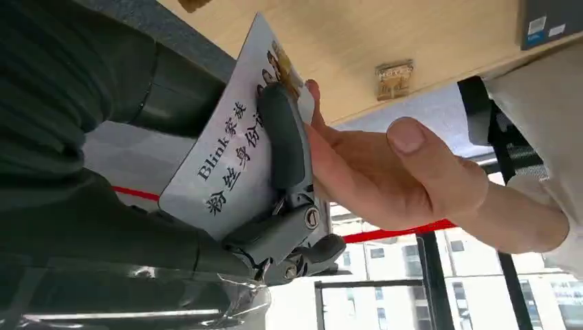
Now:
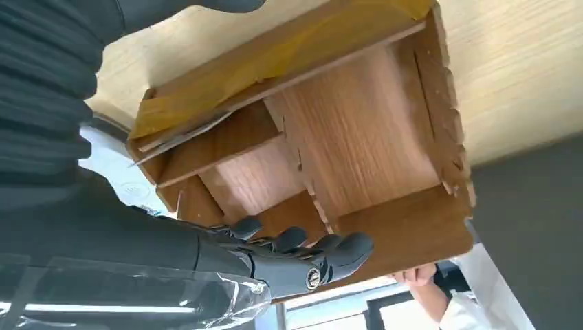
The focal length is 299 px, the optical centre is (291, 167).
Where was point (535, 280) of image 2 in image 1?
out of view
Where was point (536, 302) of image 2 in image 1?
out of view
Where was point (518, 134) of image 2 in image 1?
out of view
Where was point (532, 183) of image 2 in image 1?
out of view
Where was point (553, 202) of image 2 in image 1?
out of view
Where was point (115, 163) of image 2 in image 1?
out of view
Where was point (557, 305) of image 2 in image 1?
out of view
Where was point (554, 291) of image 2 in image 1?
out of view
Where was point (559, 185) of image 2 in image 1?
out of view
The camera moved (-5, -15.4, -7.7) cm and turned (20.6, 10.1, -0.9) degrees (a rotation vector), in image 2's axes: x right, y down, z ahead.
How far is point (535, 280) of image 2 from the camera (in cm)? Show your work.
Same point in image 1: out of view, so can't triangulate
Depth ≈ 27.8 cm
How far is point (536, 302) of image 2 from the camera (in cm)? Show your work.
Same point in image 1: out of view, so can't triangulate
Depth ≈ 26.8 cm
